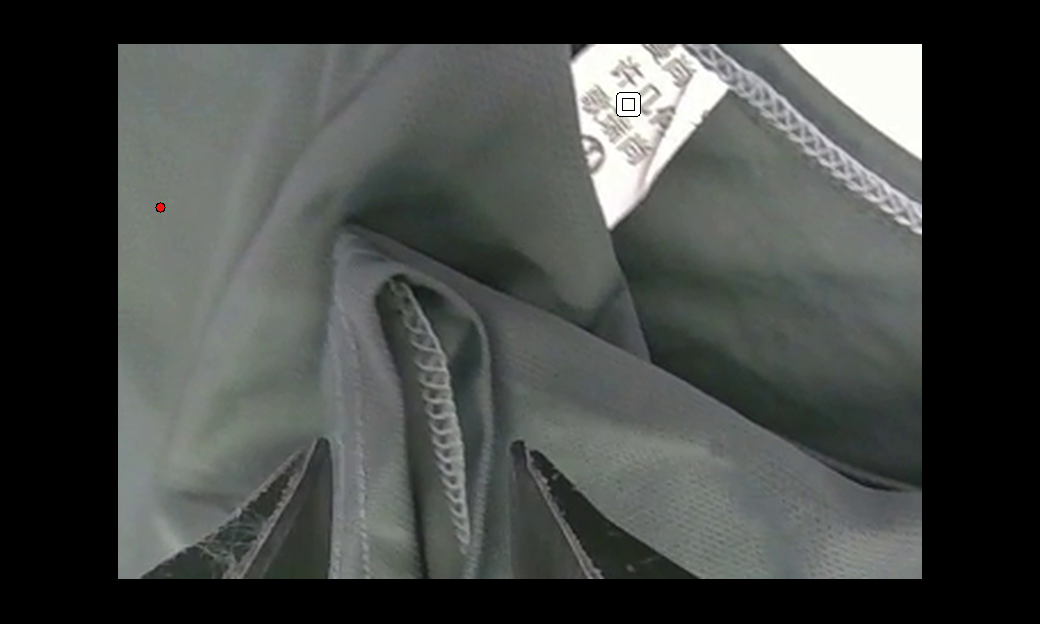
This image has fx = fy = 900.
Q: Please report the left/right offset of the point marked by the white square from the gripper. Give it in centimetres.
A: Right: 3.6 cm
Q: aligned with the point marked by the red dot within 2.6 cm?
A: Nope
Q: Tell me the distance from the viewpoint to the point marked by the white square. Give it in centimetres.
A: 14.9 cm
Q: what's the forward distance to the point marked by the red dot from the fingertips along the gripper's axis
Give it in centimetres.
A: 6.2 cm
